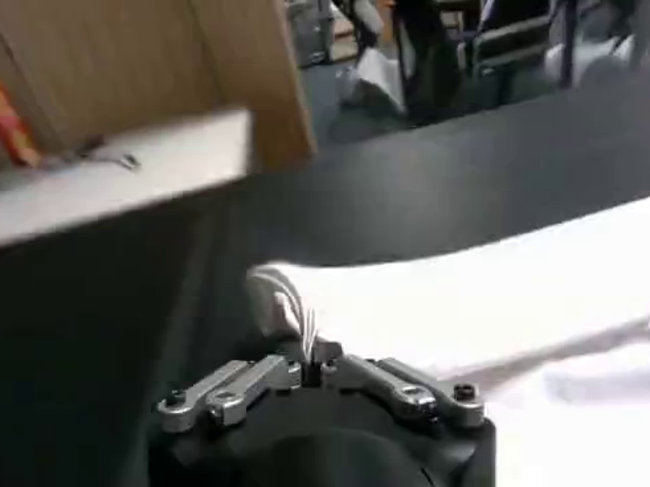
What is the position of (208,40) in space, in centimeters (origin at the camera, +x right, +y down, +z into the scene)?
(-33.0, -57.4, 120.6)

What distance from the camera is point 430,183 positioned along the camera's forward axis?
458mm

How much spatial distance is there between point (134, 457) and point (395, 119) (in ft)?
10.959

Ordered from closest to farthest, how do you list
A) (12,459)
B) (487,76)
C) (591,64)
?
(12,459) < (487,76) < (591,64)

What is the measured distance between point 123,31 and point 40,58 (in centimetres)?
23.8

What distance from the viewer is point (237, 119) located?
95.8 centimetres

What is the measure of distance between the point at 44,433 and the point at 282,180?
373 millimetres

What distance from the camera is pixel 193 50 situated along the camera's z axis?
1.246 metres

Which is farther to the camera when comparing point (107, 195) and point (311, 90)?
point (311, 90)

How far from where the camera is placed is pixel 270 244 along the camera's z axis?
42.4 centimetres

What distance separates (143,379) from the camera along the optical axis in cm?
30.0

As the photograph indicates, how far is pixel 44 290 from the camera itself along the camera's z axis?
0.447 metres

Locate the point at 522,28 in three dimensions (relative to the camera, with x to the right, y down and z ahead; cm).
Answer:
(158.5, -174.2, 367.6)

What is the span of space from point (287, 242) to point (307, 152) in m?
0.693

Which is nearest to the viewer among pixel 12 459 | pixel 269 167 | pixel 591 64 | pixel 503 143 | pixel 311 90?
pixel 12 459

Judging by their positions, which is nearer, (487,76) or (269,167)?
(269,167)

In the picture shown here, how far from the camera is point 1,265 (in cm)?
53.2

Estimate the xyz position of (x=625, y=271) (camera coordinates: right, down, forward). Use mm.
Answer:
(185, 18, 286)

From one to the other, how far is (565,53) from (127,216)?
100.83 inches

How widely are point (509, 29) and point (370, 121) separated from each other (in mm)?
1461

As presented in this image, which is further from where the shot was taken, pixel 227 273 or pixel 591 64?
pixel 591 64

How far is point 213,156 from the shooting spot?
0.758 m

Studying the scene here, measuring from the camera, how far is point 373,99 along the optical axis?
3743mm
